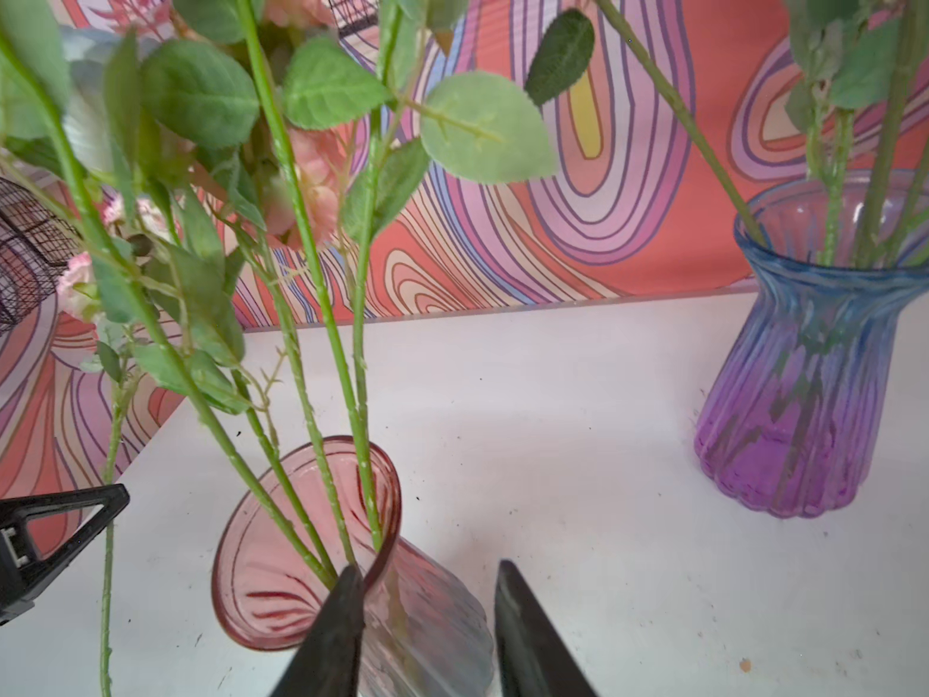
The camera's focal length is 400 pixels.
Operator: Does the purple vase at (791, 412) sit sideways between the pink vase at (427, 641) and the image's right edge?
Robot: yes
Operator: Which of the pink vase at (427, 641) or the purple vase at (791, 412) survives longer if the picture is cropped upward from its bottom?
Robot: the purple vase
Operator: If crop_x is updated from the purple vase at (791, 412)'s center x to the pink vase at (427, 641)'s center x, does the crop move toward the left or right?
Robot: left
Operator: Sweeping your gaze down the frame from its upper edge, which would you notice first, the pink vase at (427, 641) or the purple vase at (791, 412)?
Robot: the purple vase
